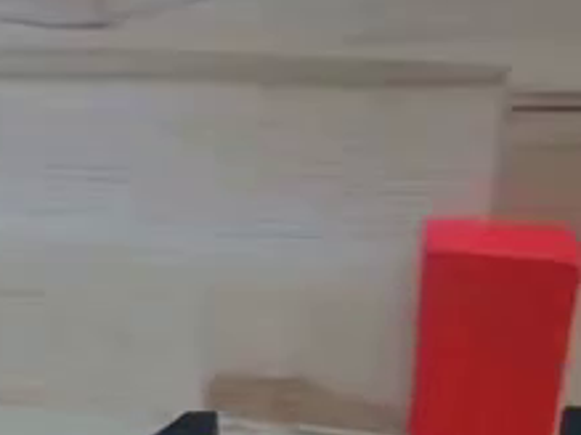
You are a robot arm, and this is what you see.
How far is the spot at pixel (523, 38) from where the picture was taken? About 16.1 cm
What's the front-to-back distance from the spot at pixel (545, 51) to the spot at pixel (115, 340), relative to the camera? About 4.8 cm
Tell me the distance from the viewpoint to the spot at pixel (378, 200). About 18.0 cm
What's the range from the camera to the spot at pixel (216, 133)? About 18.2 cm
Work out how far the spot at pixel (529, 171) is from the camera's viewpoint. About 17.0 cm
